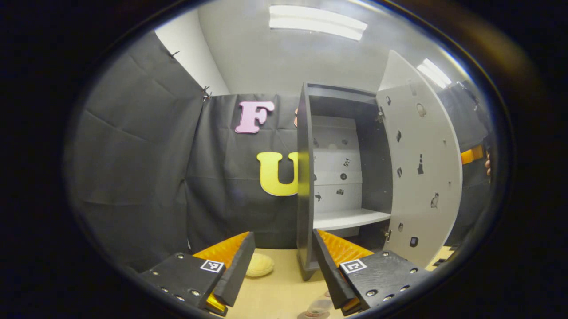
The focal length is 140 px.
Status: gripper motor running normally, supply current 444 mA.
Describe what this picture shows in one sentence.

A fisheye view shows two gripper fingers over a light tabletop, facing an open cabinet and a dark backdrop with large colourful letters on it.

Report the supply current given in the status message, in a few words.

444 mA

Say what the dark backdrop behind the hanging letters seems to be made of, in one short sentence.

It seems to be made of fabric.

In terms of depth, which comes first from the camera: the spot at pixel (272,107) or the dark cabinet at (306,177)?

the dark cabinet at (306,177)

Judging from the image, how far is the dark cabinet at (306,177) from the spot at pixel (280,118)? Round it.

~28 inches

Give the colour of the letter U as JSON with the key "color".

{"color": "yellow"}

